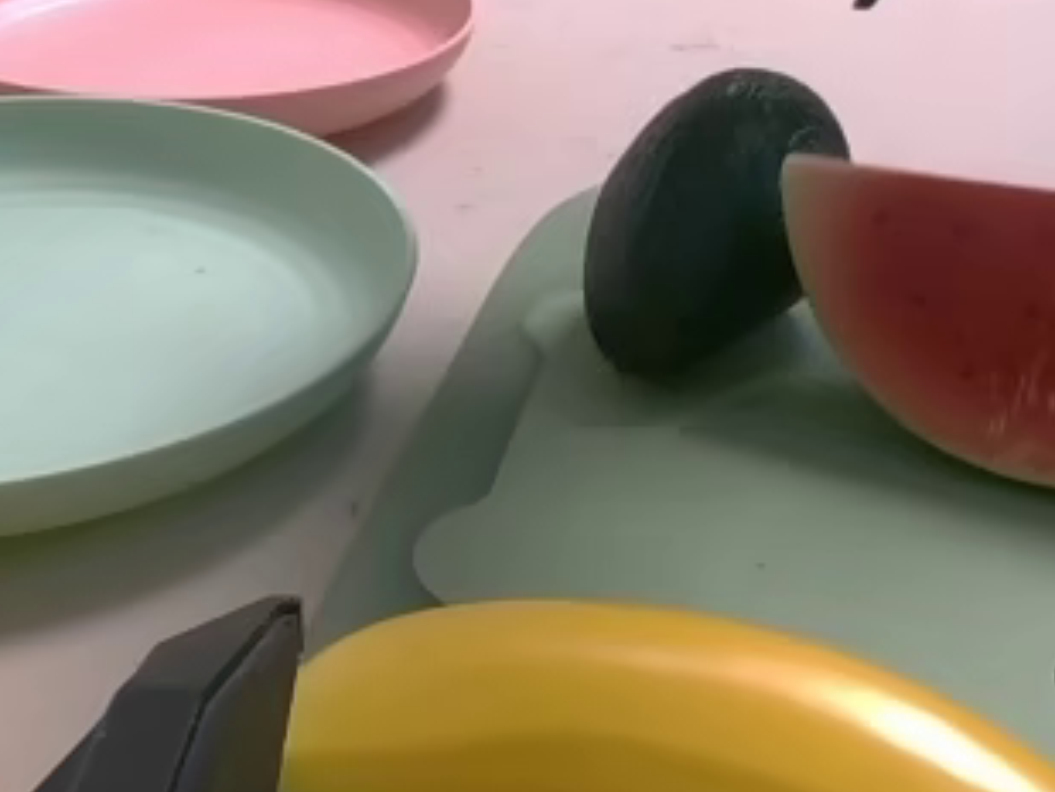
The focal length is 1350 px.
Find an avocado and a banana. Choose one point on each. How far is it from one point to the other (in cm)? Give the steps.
Avocado: at (687, 250), depth ≈ 30.2 cm
Banana: at (749, 742), depth ≈ 18.4 cm
Difference in the image plane ≈ 9.8 cm
Depth difference = 30.2 - 18.4 = 11.8 cm
Straight-line distance = √(difference in the image plane² + depth difference²) = √(9.8² + 11.8²) = 15.3 cm
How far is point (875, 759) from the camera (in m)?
0.18
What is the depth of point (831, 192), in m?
0.28
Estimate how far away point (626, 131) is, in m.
0.45
